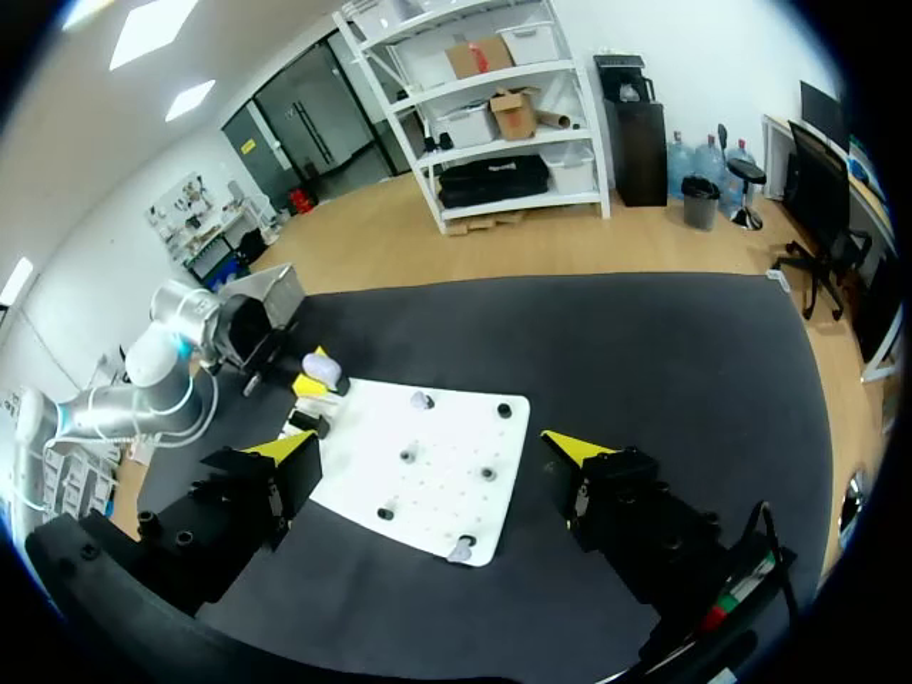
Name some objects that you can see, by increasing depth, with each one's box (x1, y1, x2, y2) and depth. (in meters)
- white perforated board: [296, 379, 530, 567]; 0.259 m
- black coffee machine: [594, 54, 667, 207]; 1.138 m
- cardboard box: [490, 88, 537, 141]; 1.235 m
- white metal shelf: [418, 125, 591, 168]; 1.329 m
- white plastic storage box: [437, 100, 499, 148]; 1.393 m
- white plastic storage box: [540, 144, 596, 195]; 1.466 m
- white metal shelf: [442, 190, 601, 221]; 1.674 m
- black fabric bag: [439, 155, 549, 208]; 1.787 m
- black fabric bag: [237, 229, 266, 266]; 3.816 m

